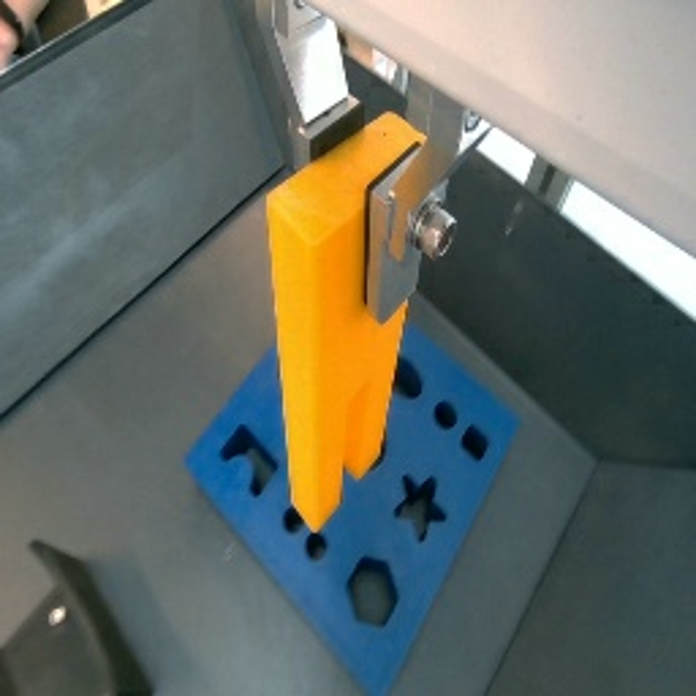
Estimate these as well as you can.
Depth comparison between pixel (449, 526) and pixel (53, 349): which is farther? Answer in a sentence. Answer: That would be pixel (53, 349).
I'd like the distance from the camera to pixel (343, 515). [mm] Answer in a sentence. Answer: I'd say 374 mm.
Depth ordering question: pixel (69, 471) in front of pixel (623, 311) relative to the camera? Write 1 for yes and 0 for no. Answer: 0
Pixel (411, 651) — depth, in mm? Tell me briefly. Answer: 378 mm from the camera.
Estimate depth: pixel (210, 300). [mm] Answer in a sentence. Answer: The depth is 519 mm.
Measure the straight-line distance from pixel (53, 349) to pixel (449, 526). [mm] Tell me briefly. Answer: 447 mm or so.
